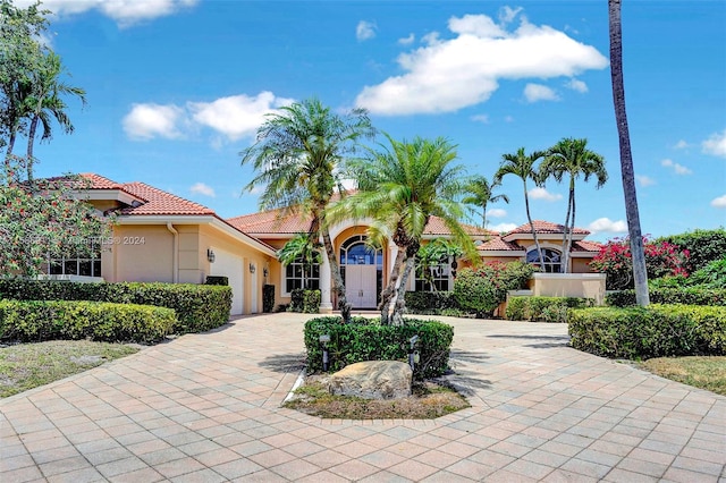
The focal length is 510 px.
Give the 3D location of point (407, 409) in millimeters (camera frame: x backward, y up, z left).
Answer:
(-6523, -2163, -575)

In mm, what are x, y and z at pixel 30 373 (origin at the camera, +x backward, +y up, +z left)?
(-8273, -2152, 5421)

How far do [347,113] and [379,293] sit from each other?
16847 mm

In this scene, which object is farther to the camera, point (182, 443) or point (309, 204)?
point (309, 204)

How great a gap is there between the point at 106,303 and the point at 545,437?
10426 mm

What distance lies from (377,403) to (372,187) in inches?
162

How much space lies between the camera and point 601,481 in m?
4.45

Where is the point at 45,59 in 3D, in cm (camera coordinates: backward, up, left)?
(-1633, 585, 1019)

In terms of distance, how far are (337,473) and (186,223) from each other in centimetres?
1215

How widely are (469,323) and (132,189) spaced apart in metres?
13.3

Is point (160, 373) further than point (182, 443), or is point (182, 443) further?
point (160, 373)

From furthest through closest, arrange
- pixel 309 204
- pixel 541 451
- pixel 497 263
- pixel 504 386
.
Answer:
pixel 497 263 → pixel 309 204 → pixel 504 386 → pixel 541 451

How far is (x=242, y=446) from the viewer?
528 centimetres

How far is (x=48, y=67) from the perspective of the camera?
54.7 feet

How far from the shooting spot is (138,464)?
186 inches

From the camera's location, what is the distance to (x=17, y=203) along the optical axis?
11.7m

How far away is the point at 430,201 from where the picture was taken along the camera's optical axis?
8.95 meters

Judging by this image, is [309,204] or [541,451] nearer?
[541,451]

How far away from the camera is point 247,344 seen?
40.2ft

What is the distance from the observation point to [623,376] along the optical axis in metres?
8.99

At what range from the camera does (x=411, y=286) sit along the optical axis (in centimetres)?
2461

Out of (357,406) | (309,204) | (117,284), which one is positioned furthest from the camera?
(117,284)

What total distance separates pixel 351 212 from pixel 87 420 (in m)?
4.91
